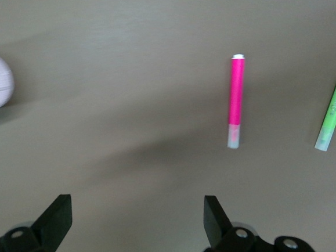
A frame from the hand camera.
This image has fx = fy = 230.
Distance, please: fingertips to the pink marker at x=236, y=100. 8.1 inches.
